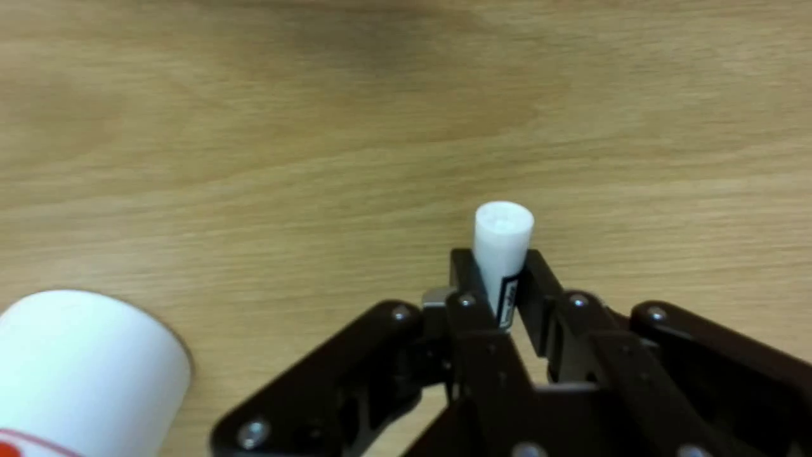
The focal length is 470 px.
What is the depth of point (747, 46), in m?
0.152
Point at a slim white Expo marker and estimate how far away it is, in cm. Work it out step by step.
Location: (503, 230)
Opposite edges: (474, 258), (521, 268)
Apparent span = √((521 - 474)² + (268 - 258)²) = 48 px
Actual span ≈ 1.6 cm
Depth = focal length · actual span / apparent span = 470 · 1.6 / 48 = 15.7 cm
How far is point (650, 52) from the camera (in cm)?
15.3
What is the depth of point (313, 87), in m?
0.162
